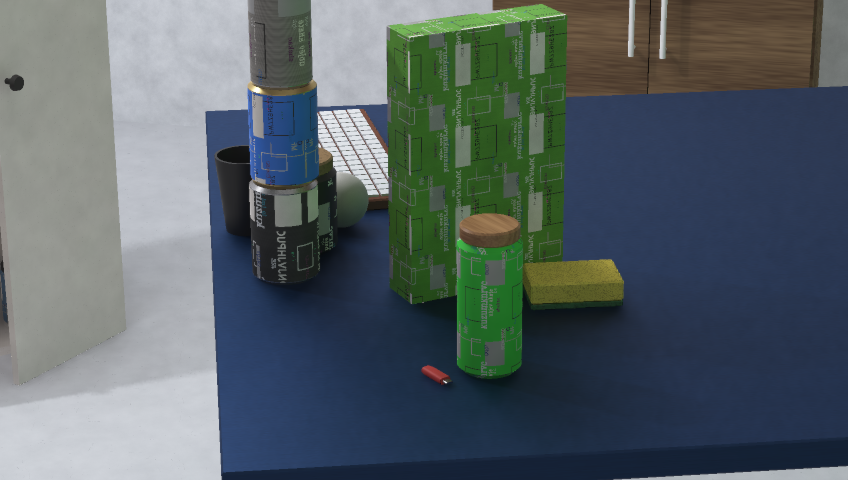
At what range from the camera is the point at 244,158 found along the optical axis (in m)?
2.430

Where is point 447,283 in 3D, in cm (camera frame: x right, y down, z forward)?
(2.5, 4.6, 222.7)

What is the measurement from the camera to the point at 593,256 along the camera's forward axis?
2.342 meters

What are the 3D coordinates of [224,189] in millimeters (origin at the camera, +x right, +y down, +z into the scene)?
(-229, -58, 2391)

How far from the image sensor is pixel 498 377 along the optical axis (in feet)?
6.692

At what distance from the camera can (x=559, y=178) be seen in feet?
7.383

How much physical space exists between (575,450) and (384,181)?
713 millimetres

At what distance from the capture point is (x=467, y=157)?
218.7 centimetres

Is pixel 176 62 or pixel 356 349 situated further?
pixel 176 62

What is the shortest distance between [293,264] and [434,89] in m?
0.263

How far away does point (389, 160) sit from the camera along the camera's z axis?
2.203 meters

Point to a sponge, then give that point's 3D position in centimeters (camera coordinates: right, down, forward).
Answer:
(572, 284), at (15.6, 4.7, 219.3)

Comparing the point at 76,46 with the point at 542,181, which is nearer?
the point at 542,181

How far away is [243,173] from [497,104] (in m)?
0.345

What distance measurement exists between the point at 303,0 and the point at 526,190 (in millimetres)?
313

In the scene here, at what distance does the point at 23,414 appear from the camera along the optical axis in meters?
3.544

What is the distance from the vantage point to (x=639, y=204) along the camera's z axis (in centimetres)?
249.9

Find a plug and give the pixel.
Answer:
(436, 375)

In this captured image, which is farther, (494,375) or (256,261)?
(256,261)
